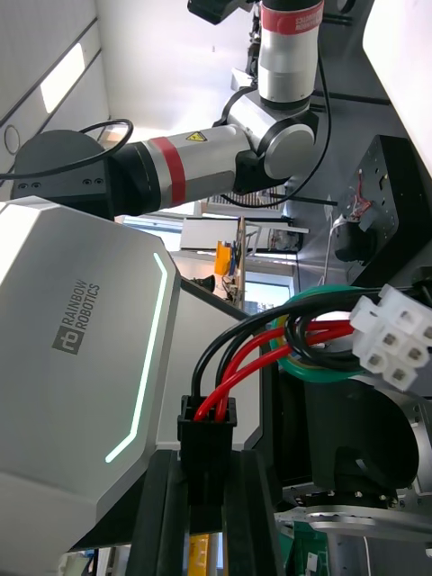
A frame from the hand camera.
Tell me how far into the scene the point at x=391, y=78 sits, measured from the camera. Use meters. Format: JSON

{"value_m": 0.680}

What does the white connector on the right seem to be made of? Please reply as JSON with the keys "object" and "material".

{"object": "white connector", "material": "plastic"}

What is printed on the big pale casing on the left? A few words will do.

"Rainbow Robotics" and a square logo

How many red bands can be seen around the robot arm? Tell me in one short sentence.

There are two red bands on the arm.

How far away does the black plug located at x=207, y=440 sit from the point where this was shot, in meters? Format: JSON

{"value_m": 0.089}

